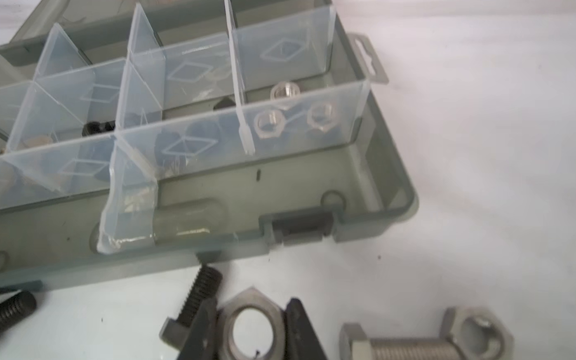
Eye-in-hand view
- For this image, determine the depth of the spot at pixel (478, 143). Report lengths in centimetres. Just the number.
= 20.1
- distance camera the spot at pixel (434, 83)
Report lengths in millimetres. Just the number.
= 223
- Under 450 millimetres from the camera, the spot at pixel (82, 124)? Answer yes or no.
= Yes.
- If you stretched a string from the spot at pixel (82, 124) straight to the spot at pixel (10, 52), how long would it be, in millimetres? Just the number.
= 94
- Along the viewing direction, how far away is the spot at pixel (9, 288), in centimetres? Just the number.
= 14.1
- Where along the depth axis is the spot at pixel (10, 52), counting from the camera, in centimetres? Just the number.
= 20.8
